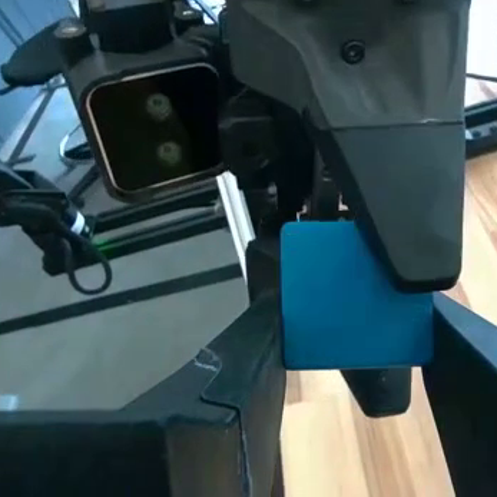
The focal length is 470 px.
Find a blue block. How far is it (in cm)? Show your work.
Position in the image: (358, 325)
Edge pixels: (281, 295), (431, 295)
Size in the image = 431 - 281 = 150 px
Actual size ≈ 3.1 cm
Distance = focal length × actual size / size in the image = 470 × 3.1 / 150 = 9.7 cm
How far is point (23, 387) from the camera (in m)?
1.489
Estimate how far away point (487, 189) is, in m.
0.503
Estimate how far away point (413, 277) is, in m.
0.081
